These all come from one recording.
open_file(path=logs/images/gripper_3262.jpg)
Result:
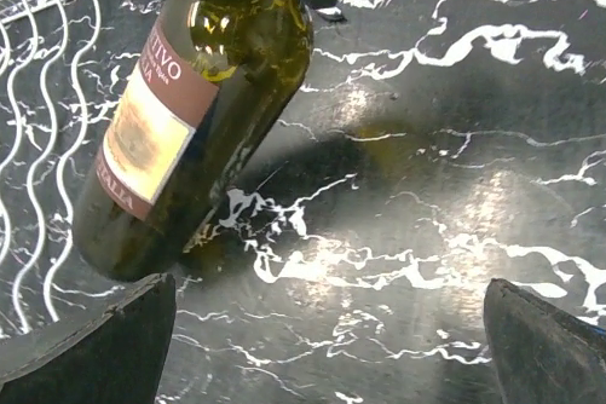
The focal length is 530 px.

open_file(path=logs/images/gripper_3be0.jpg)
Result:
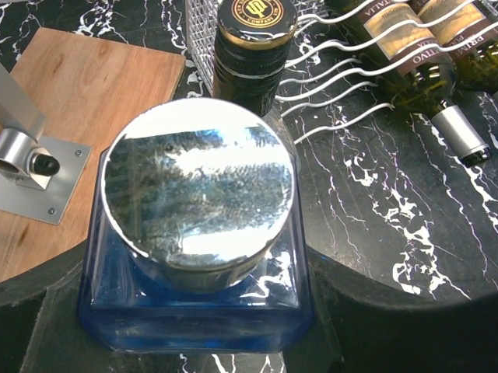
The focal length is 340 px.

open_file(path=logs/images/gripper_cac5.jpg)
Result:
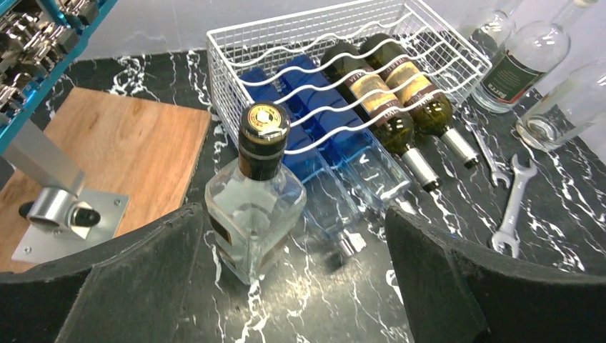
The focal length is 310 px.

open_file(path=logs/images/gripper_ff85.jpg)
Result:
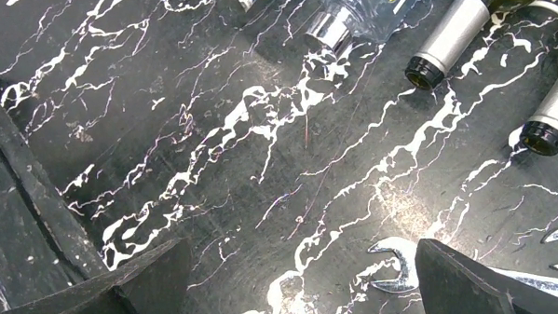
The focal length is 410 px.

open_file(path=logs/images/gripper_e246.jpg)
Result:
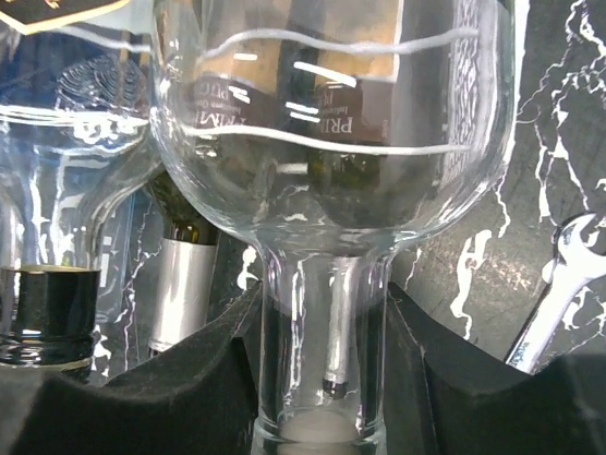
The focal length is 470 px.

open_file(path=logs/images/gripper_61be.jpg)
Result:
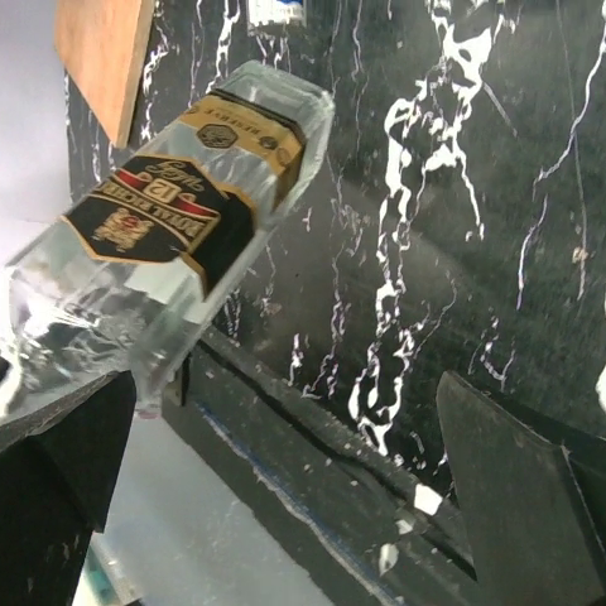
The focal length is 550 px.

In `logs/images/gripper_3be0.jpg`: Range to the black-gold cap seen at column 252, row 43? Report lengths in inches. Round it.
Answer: Approximately 5 inches.
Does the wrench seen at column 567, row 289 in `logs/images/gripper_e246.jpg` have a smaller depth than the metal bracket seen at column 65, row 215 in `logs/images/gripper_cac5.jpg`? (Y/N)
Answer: Y.
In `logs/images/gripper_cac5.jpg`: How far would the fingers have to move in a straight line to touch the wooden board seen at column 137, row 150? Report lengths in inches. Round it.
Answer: Approximately 15 inches.
